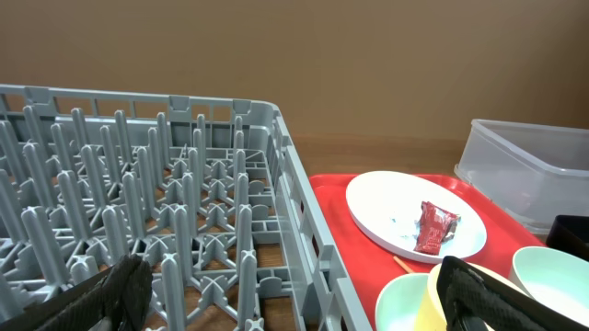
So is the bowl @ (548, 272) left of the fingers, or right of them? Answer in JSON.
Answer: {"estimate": "right"}
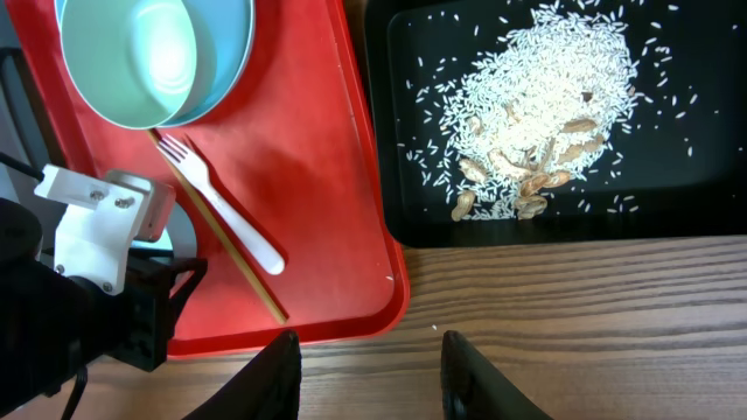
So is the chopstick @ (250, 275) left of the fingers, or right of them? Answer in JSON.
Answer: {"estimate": "left"}
